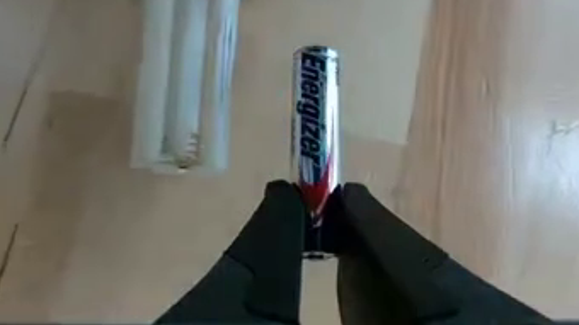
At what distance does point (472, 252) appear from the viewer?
164 mm

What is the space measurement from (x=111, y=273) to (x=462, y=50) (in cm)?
11.2

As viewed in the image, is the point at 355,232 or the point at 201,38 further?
the point at 201,38

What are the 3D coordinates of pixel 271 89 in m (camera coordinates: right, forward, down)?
(-0.005, 0.140, -0.019)

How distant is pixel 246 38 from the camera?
0.136 metres

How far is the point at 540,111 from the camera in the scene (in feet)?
0.554

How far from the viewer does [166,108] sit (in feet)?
0.389

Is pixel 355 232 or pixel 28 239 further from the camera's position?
pixel 28 239

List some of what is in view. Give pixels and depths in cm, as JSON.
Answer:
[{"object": "silver battery", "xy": [314, 121], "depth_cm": 11.0}]

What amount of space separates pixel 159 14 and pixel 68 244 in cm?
5.6

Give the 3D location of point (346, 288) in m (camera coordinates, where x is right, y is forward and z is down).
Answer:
(0.009, 0.088, 0.019)

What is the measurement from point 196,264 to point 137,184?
24 mm

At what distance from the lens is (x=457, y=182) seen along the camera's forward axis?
0.160 m

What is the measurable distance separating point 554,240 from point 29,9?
161 mm

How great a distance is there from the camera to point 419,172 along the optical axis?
15.6 cm

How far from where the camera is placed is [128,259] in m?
0.131

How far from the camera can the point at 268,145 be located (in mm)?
140
